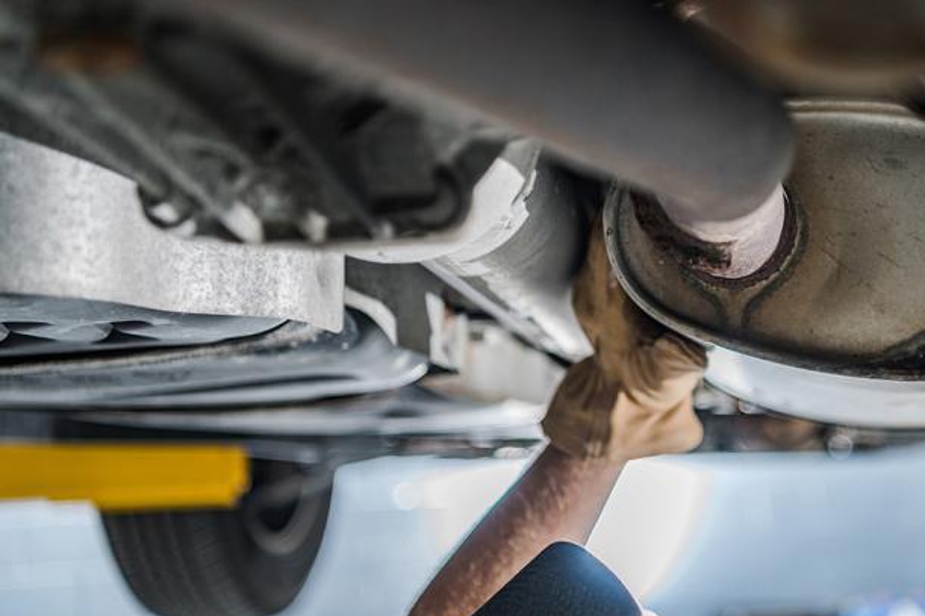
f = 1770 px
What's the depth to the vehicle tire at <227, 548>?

approximately 1.91m

